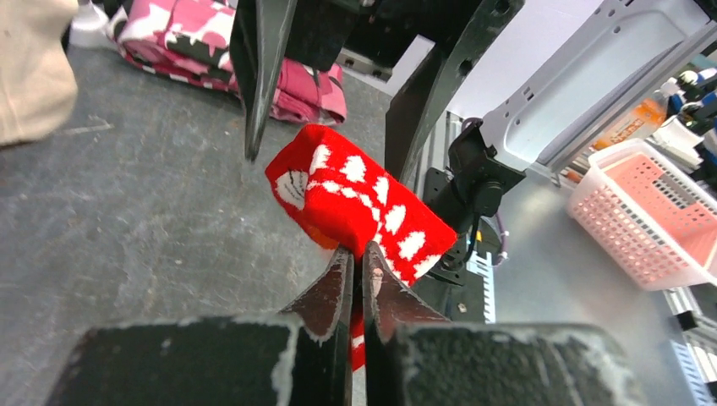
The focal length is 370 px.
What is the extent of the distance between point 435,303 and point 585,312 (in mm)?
264

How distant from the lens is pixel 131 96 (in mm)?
439

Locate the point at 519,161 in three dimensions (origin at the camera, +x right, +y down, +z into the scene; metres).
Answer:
(0.169, -0.046, 0.396)

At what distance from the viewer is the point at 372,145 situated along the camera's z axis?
1.887ft

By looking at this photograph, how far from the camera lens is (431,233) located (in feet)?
0.517

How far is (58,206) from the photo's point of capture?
329mm

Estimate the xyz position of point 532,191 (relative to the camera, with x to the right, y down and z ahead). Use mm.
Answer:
(315, -24, 684)

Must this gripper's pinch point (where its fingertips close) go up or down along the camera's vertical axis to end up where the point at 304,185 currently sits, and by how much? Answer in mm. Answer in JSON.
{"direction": "up", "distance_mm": 26}

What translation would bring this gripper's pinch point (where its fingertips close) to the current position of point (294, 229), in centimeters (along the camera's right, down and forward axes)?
(-7.8, 1.0, 27.0)

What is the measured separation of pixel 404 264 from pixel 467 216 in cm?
33.8

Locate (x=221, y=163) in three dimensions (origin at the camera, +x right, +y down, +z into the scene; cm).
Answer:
(-17.0, -4.8, 43.4)

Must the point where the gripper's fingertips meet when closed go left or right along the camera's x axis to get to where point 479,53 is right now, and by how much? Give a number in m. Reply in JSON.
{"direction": "right", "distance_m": 0.063}

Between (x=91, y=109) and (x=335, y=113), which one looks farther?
(x=335, y=113)

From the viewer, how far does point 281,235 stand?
1.336 feet

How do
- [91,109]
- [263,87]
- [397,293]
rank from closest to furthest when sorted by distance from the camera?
[397,293]
[263,87]
[91,109]

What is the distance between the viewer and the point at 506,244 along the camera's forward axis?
545mm

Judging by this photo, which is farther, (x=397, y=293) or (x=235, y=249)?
(x=235, y=249)

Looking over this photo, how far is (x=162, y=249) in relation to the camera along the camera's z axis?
0.344m

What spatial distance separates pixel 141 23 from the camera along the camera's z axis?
1.431ft

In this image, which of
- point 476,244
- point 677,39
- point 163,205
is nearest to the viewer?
point 677,39

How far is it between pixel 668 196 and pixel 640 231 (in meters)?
0.299

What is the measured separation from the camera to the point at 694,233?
75.7 cm

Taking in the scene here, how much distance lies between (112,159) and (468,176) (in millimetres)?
384

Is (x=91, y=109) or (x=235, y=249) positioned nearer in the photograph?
(x=235, y=249)

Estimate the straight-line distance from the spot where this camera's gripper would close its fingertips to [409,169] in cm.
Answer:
7.1

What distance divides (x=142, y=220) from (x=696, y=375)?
77.8cm

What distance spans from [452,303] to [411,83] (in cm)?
30.3
